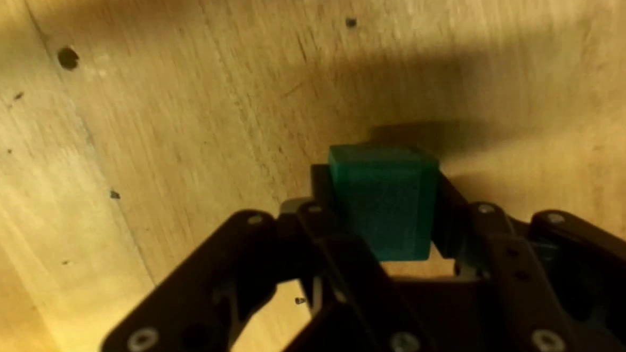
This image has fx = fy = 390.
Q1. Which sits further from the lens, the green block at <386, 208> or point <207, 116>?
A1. Out of point <207, 116> and the green block at <386, 208>, the one further from the camera is point <207, 116>.

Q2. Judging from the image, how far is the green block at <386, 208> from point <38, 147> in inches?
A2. The real-world distance between the green block at <386, 208> and point <38, 147> is approximately 7.0 inches.

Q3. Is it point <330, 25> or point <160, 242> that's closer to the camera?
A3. Of point <160, 242> and point <330, 25>, the one nearer the lens is point <330, 25>.

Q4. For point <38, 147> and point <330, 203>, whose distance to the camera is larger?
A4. Seen from the camera, of point <38, 147> and point <330, 203> the further one is point <38, 147>.

